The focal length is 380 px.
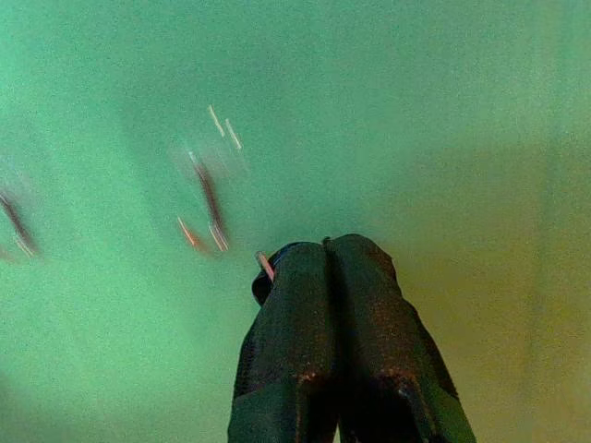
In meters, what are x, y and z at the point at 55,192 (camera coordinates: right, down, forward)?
(-0.089, -0.009, 0.138)

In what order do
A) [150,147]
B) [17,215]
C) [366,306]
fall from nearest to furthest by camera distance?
[366,306], [150,147], [17,215]

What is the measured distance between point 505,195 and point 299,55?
66 millimetres

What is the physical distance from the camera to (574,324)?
108 mm

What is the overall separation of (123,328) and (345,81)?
0.132 m

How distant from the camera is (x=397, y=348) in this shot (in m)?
0.060

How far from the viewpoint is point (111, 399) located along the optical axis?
180mm

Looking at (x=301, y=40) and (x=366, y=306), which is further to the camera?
(x=301, y=40)

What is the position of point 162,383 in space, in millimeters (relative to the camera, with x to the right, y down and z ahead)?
(-58, 73, 164)

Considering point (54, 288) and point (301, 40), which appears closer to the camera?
point (301, 40)

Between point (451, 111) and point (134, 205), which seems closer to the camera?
point (451, 111)

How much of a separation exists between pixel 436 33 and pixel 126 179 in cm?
10.3

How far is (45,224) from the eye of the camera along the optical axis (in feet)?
0.475

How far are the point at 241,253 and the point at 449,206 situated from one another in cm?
6.5

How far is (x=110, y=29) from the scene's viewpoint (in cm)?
10.9

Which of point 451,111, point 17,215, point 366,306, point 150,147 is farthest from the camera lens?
point 17,215

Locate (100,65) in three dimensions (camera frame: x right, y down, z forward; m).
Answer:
(-0.060, -0.046, 0.114)

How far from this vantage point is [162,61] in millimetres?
108

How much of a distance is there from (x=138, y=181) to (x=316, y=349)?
0.092m

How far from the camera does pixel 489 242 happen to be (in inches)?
4.12

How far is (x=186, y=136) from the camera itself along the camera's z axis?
0.114 metres

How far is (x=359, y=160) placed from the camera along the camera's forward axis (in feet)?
0.342

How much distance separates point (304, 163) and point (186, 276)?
61mm
